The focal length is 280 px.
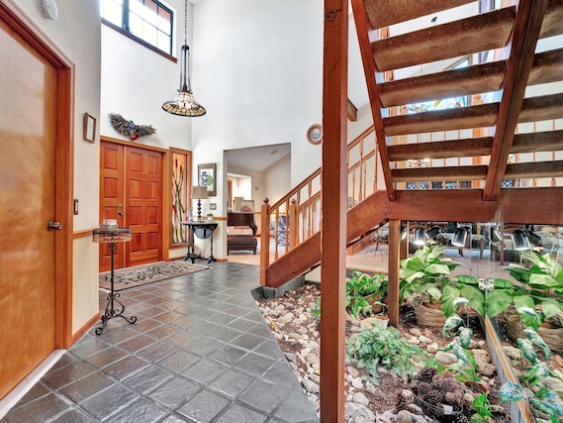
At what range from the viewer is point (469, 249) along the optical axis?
2.98 meters

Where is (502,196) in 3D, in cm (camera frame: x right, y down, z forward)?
(182, -12, 234)

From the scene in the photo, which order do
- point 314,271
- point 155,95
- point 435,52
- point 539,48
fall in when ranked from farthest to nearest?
point 155,95, point 314,271, point 435,52, point 539,48

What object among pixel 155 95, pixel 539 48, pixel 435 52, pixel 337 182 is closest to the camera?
pixel 337 182

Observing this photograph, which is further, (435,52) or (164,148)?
(164,148)

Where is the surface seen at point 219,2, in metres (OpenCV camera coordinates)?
(-1.17, -3.92, 5.29)

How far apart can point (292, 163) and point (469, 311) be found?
2.92m

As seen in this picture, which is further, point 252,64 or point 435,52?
point 252,64

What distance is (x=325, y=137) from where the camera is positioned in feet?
3.96

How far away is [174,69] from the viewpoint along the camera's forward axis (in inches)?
206

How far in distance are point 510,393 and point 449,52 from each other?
1812 millimetres

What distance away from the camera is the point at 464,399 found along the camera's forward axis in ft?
5.40

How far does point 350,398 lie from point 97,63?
10.3 ft

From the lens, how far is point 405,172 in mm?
2548

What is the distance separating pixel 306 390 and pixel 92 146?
239 centimetres

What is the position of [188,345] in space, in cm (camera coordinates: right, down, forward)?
(-66, 95, 201)

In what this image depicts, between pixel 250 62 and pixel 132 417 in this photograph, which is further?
pixel 250 62

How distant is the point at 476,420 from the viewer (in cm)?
148

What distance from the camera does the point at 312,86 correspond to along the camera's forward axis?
4370 mm

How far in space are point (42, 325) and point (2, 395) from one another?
1.37ft

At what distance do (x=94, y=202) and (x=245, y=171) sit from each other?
6615 mm

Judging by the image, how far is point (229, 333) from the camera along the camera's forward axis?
2220 mm

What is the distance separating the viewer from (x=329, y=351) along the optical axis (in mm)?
1164
